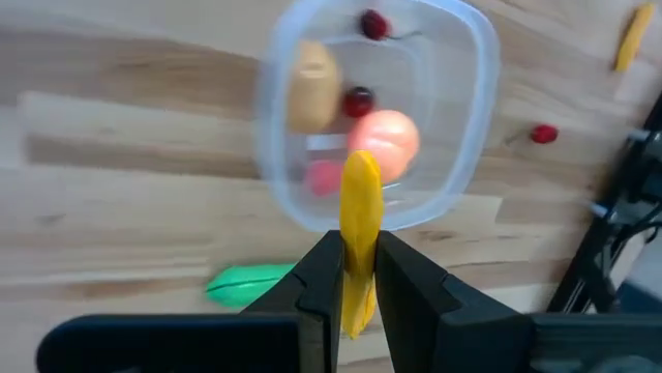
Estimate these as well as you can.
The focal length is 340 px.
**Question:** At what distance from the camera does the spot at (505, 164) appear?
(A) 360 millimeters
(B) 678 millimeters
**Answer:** A

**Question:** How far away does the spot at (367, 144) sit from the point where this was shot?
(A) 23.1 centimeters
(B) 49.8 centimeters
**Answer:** A

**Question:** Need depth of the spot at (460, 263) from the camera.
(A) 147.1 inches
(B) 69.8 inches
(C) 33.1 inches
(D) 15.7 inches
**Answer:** D

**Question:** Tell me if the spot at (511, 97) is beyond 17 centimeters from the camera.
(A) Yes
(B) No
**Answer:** A

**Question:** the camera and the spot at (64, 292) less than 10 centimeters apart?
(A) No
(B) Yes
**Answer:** A

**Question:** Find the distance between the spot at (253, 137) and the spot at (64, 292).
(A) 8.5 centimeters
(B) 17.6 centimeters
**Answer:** B

